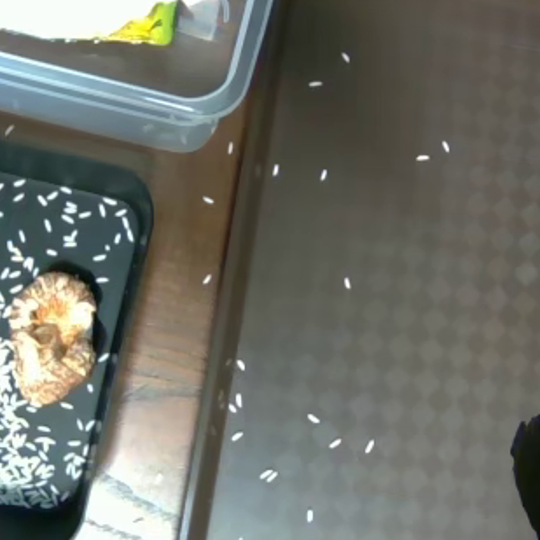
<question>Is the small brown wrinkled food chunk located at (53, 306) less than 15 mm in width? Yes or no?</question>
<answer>No</answer>
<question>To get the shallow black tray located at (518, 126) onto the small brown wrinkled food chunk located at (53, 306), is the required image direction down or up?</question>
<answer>Down</answer>
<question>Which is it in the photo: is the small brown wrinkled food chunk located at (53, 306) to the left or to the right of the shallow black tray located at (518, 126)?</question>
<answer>Left</answer>
